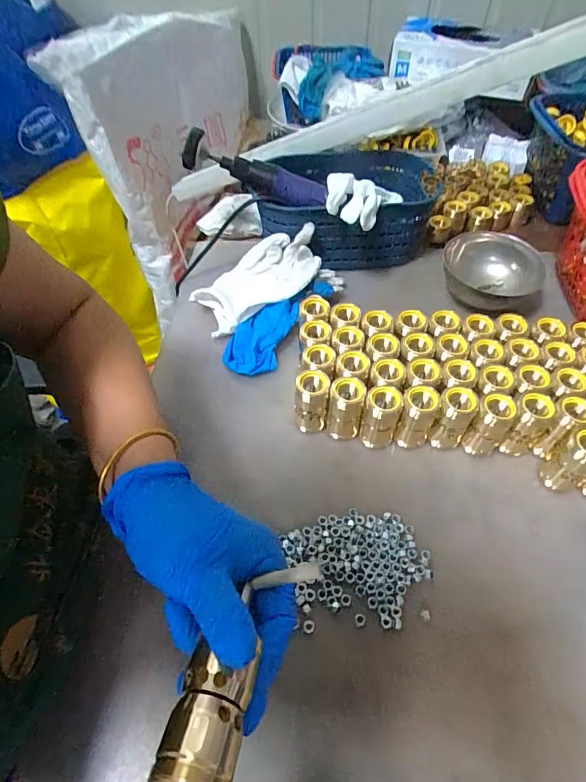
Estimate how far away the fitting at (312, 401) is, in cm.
41.5
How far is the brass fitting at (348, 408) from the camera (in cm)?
40.6
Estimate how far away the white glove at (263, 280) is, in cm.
55.5
